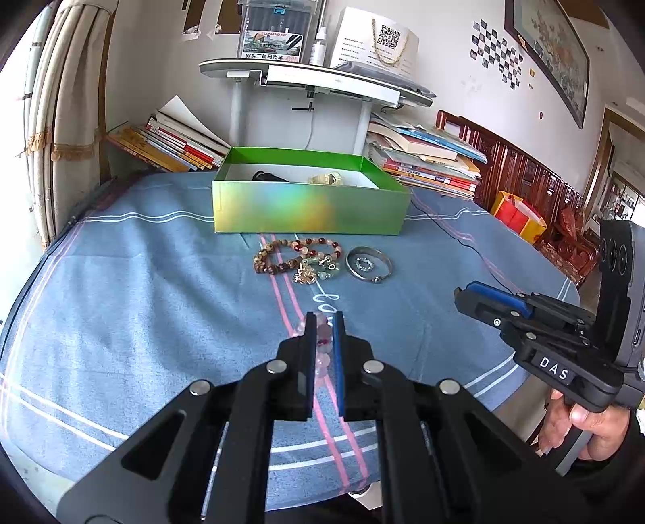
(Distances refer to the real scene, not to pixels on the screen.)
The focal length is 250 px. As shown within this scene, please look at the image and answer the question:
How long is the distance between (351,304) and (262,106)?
58.7cm

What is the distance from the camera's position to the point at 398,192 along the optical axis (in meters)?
0.329

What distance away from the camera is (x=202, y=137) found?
0.447 metres

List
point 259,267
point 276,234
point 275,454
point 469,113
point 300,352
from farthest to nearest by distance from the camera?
point 469,113
point 276,234
point 259,267
point 275,454
point 300,352

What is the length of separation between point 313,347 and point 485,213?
686 mm

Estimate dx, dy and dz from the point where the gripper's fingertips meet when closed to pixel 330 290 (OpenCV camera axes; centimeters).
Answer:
(0.9, 0.1, 12.7)

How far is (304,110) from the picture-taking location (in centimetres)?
60.7

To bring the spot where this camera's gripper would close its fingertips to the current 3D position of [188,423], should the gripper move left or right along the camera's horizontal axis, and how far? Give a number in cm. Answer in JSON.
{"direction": "left", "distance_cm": 3.6}

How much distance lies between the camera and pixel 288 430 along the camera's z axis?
0.136 metres

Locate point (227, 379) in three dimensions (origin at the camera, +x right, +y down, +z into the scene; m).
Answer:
(-0.070, 0.091, 0.157)

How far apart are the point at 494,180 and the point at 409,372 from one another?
117.9 cm

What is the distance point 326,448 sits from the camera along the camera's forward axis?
128 mm

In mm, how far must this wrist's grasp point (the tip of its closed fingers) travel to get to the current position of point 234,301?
124

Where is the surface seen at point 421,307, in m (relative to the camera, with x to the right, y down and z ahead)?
(0.111, 0.057, 0.255)

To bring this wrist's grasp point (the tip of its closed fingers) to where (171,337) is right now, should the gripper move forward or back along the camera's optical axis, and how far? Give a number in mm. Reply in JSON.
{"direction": "forward", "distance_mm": 43}

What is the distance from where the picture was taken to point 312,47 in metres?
0.408

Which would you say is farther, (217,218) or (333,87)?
(333,87)

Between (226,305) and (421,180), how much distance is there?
1.848 ft

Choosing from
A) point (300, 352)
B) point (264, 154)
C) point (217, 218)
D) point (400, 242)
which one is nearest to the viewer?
point (300, 352)

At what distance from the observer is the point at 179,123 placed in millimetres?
394

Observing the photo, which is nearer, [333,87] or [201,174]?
[333,87]

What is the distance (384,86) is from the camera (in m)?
0.370

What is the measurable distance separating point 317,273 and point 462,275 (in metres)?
0.214

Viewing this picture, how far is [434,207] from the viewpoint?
520 mm

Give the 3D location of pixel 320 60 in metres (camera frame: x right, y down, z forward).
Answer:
(-0.003, -0.441, 0.430)

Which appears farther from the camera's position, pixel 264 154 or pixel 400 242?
pixel 264 154

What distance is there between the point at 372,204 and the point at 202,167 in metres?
0.381
